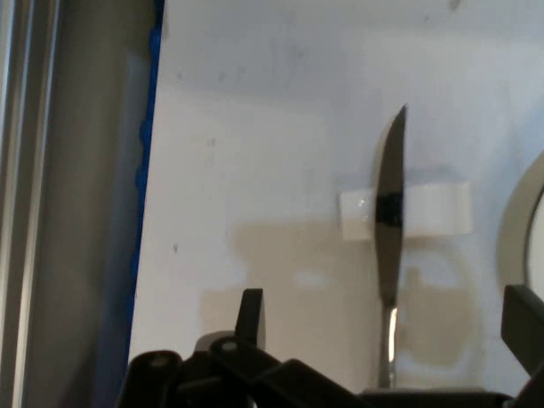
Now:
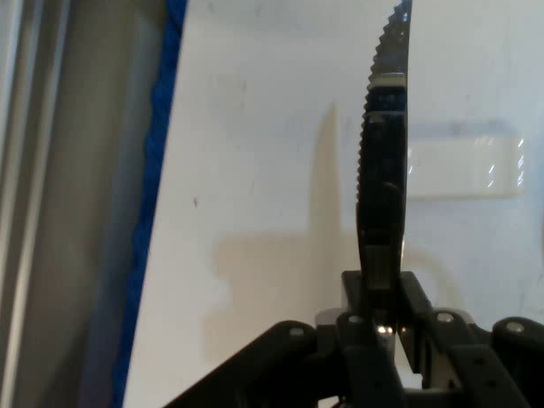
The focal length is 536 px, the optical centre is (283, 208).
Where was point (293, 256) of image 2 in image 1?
[268, 296]
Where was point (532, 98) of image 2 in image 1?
[476, 145]
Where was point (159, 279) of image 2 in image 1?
[147, 321]
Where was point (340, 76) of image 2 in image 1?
[301, 130]
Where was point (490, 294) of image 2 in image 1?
[447, 327]
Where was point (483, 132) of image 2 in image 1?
[433, 178]
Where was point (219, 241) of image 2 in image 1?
[199, 284]
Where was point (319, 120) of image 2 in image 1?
[284, 170]
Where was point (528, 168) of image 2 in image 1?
[476, 208]
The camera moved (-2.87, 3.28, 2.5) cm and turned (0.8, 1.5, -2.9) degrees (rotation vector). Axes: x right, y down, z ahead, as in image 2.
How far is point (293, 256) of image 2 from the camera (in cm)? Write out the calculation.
In image 1: (268, 296)
Lens distortion: small
With the camera's turn undone = (268, 296) rotated by (-0.8, -1.5, 2.9) degrees = (249, 303)
Shift in y = 303 - 256 = 47 px
Pixels from centre = 303 - 208 = 95 px
Depth = (focal length · move down - pixels from centre · move ahead) / shift = (536 · 3.28 - 95 · 2.5) / 47 = (1758.08 - 237.5) / 47 = 1520.58 / 47 = 32.4 cm
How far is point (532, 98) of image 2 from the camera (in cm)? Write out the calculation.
In image 1: (476, 145)
Lens distortion: small
With the camera's turn undone = (476, 145) rotated by (-0.8, -1.5, 2.9) degrees = (463, 162)
Shift in x = 463 - 532 = -69 px
Pixels from centre = 463 - 283 = 180 px
Depth = (focal length · move right - pixels from centre · move ahead) / shift = (536 · (-2.87) - 180 · 2.5) / (-69) = (-1538.32 - 450) / (-69) = -1988.32 / (-69) = 28.8 cm
